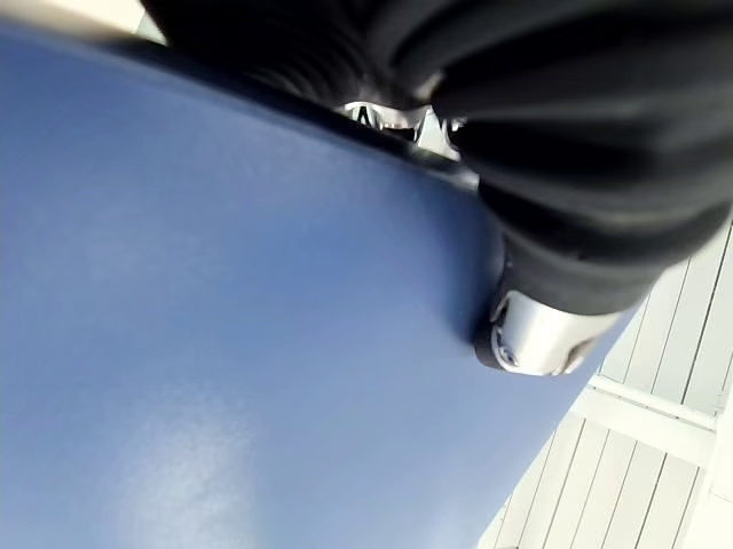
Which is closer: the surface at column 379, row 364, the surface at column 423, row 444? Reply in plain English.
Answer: It's the surface at column 379, row 364.
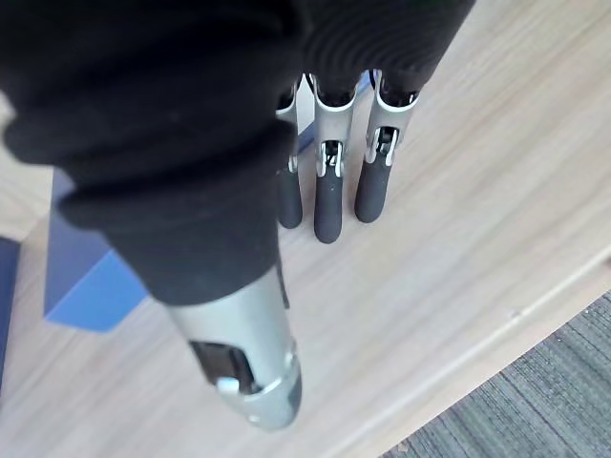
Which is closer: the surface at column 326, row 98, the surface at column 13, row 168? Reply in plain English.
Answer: It's the surface at column 326, row 98.
